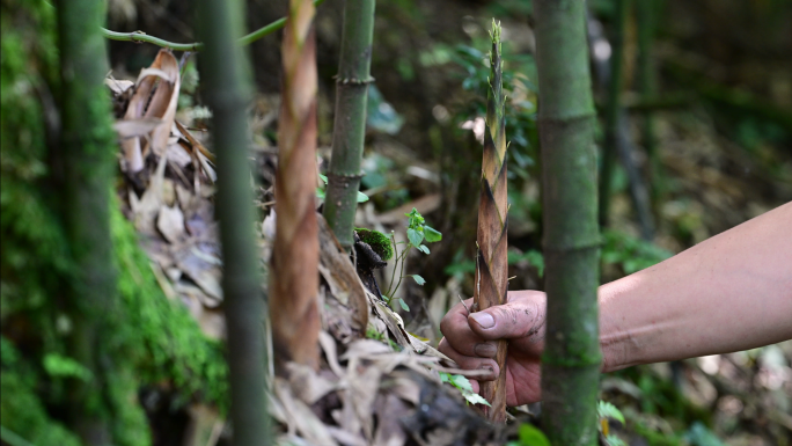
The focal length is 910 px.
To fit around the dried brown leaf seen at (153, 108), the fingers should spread 5 cm.
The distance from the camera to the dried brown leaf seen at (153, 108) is 88 cm.
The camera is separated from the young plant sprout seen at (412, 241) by 100 cm.
